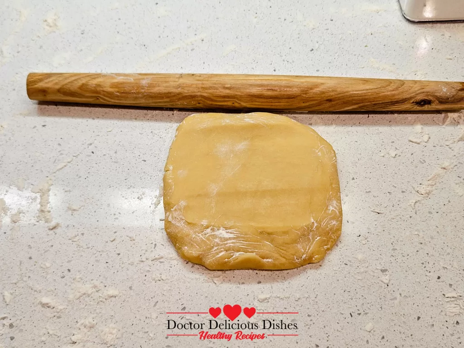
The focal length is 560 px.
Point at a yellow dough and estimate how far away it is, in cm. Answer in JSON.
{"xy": [251, 192], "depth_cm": 58.1}
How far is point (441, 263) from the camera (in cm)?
57.7
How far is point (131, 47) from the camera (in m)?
0.73
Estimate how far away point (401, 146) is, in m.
0.64
